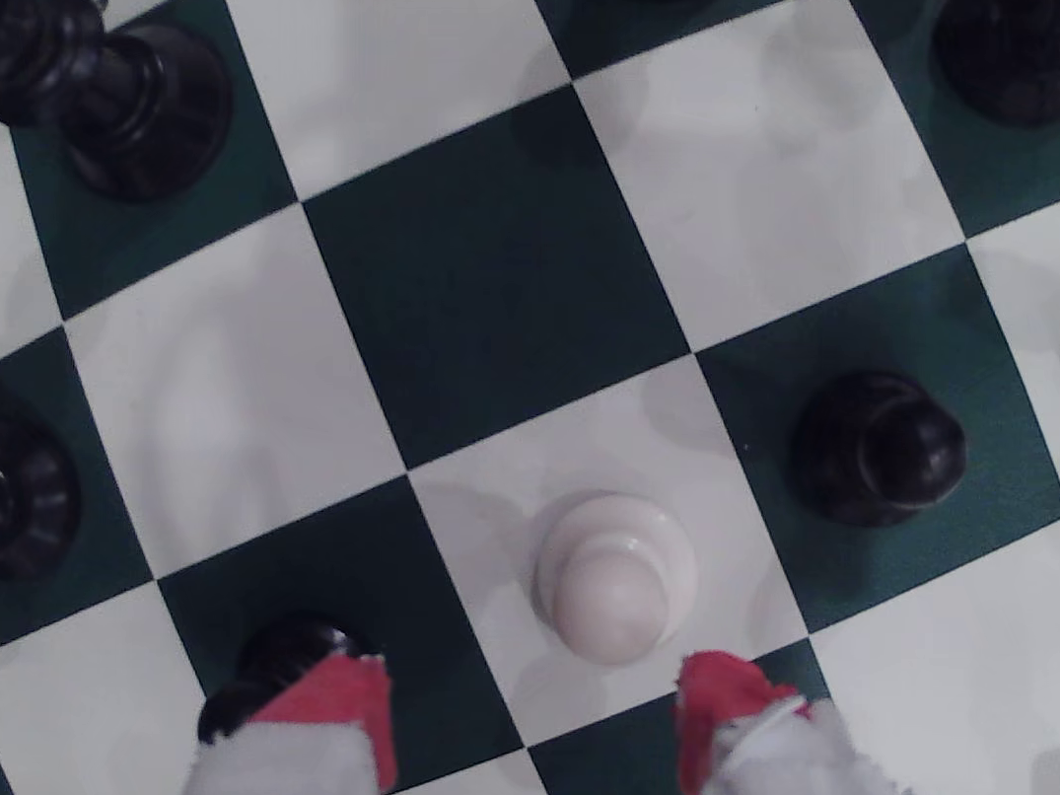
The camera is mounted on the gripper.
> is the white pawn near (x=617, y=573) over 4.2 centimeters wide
No
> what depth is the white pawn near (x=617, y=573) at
13.9 centimeters
